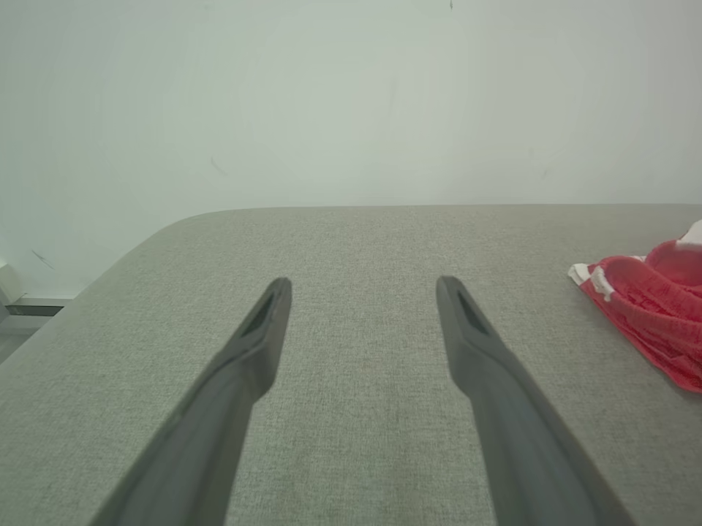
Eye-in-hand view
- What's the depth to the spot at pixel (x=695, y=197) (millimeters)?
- Around 623 millimeters
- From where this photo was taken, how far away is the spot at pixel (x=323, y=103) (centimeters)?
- Around 60.4 centimeters
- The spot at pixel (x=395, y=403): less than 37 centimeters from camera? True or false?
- True
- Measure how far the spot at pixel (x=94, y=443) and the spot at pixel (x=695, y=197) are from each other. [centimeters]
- Around 91.8 centimeters
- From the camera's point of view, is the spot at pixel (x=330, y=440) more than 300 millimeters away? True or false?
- False
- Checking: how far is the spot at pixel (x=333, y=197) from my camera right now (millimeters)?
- Around 674 millimeters
